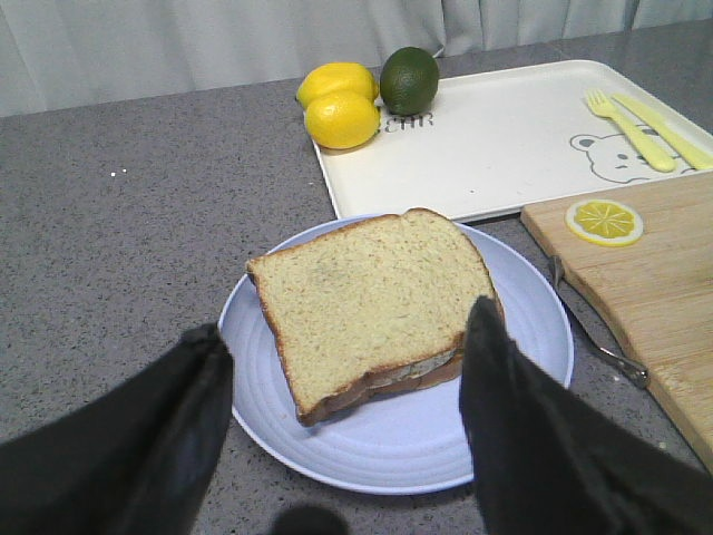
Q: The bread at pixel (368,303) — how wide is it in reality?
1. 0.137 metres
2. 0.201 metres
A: 1
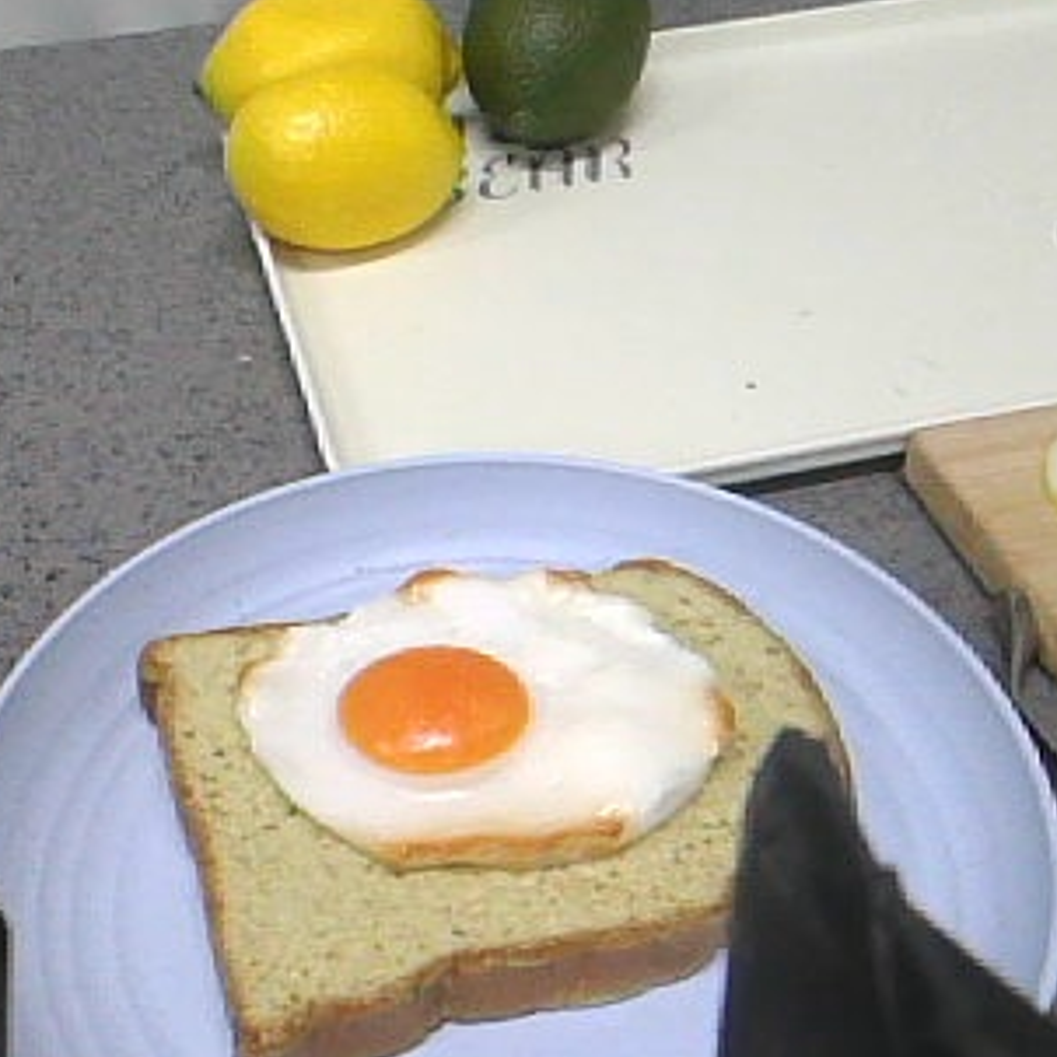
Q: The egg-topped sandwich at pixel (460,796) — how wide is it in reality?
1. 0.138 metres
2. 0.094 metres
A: 1
